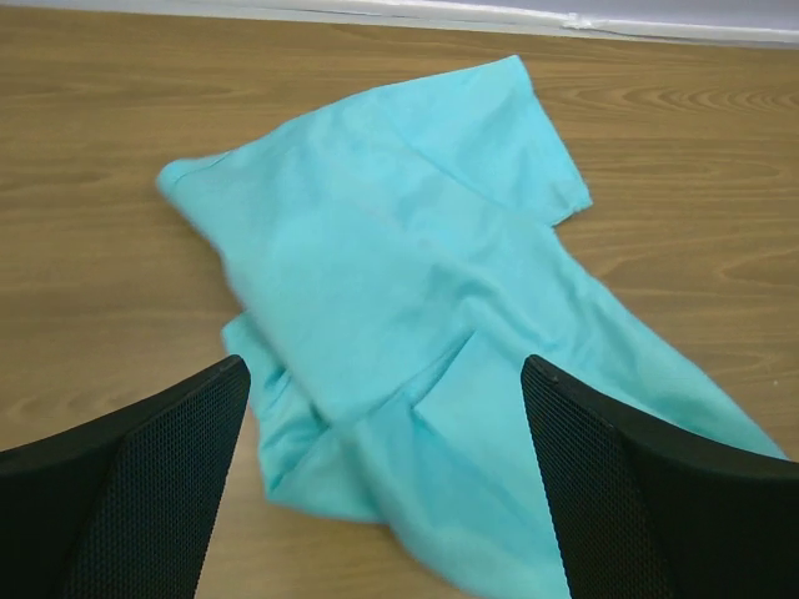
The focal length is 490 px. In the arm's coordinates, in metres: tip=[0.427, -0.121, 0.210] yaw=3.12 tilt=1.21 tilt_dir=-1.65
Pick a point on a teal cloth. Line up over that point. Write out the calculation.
Teal cloth: pixel (401, 271)
Going straight down, the gripper lands at: (356, 416)
Offset right in the picture ≈ 0.028 m
Offset up in the picture ≈ 0.098 m
Picture right, in the arm's axes = (cos(yaw), sin(yaw)) = (cos(3.12), sin(3.12)) = (-1.000, 0.022)
Picture up, in the arm's axes = (-sin(yaw), cos(yaw)) = (-0.022, -1.000)
Move = offset right × picture right + offset up × picture up = 0.028 × (-1.000, 0.022) + 0.098 × (-0.022, -1.000) = (-0.030, -0.097) m
Target = tip + move = (0.427, -0.121) + (-0.030, -0.097) = (0.397, -0.218) m
Distance to move = √((-0.030)² + (-0.097)²) = 0.102 m
Lined up before the move (within 0.02 m)? 0.102 ≥ 0.02, so no
